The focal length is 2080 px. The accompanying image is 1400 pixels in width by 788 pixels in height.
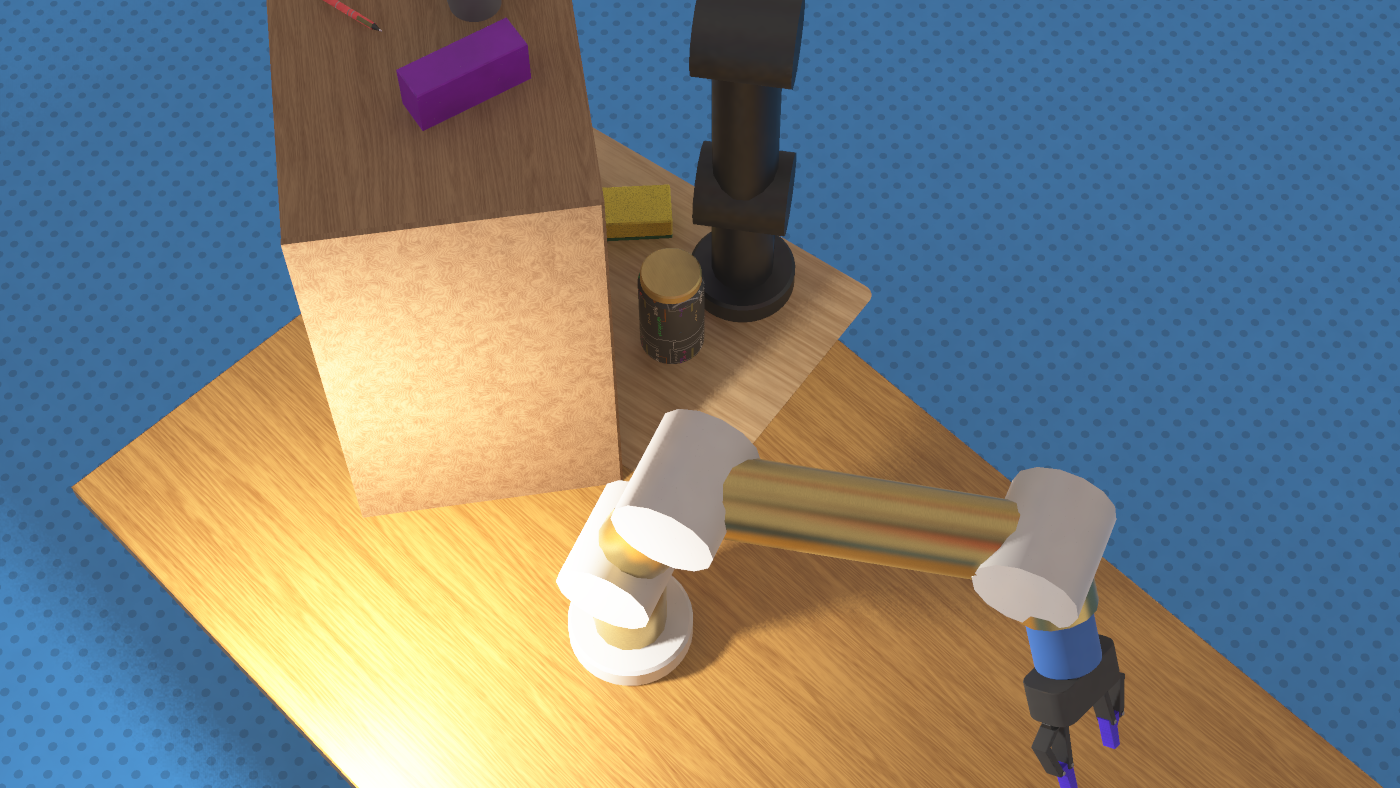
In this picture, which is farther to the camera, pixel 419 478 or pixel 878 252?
pixel 878 252

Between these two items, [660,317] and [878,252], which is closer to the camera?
[660,317]

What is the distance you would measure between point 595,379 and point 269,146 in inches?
59.30

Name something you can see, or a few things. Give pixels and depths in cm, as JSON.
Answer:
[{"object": "sponge", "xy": [638, 212], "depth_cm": 263.4}, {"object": "jar", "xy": [671, 306], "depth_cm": 244.9}]

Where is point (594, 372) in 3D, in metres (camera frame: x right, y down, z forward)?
(-0.115, -0.023, 2.255)

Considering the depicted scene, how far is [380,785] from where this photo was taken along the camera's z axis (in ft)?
7.483

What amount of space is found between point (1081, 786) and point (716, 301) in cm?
73.5

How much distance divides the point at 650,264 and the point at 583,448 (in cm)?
23.9

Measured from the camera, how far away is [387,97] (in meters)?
2.067

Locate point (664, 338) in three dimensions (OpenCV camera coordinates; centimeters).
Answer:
(-4.3, -6.7, 250.5)

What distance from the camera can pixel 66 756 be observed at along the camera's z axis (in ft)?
9.849

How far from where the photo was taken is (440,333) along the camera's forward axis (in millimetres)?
2144

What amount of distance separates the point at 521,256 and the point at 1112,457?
1.479 metres

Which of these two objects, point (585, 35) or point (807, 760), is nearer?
point (807, 760)

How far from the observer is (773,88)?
224.6 centimetres

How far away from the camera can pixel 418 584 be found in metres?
2.407

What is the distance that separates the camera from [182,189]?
11.571ft

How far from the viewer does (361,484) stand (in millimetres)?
2384
